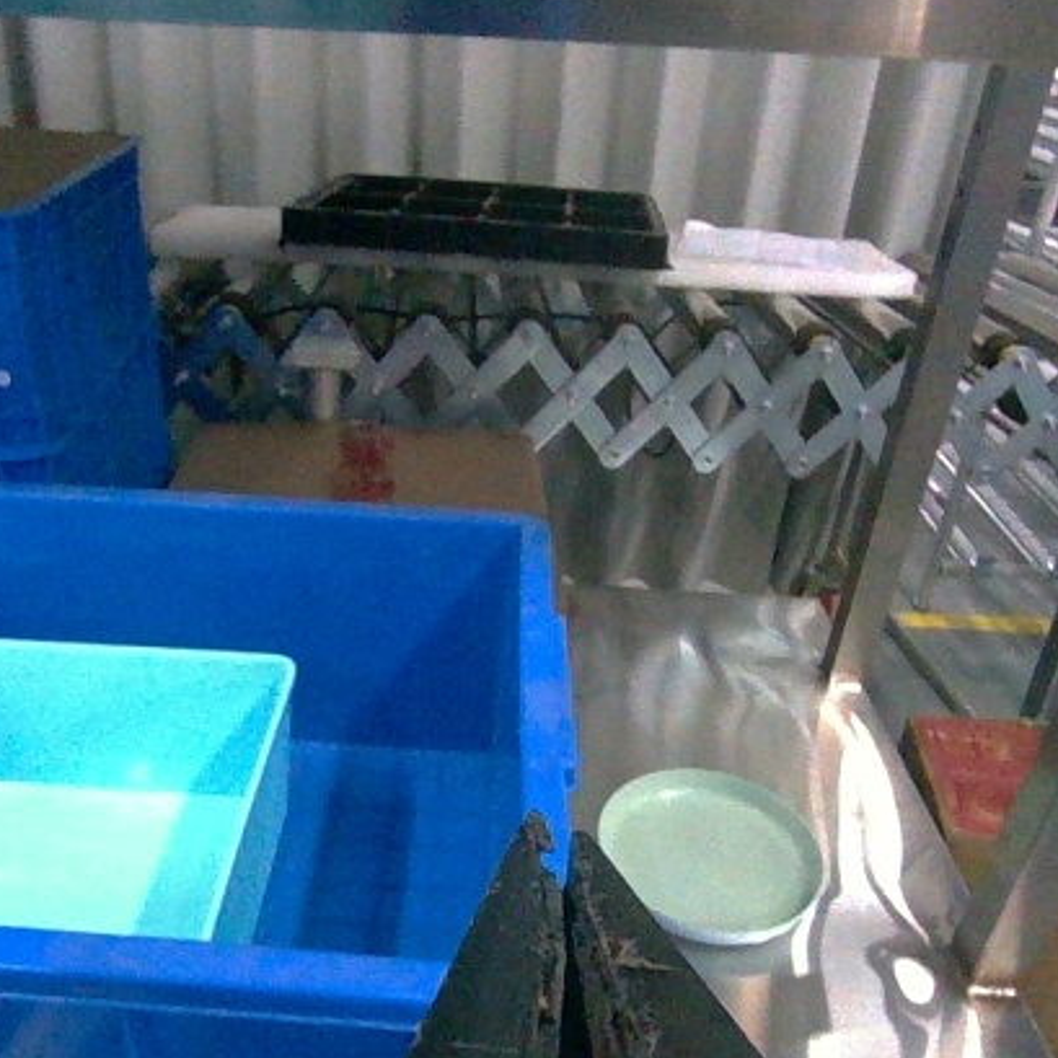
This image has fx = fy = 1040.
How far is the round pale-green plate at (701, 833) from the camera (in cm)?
90.4
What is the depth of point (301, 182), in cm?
167.9
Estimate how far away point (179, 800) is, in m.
0.617
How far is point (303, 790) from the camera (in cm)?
64.7
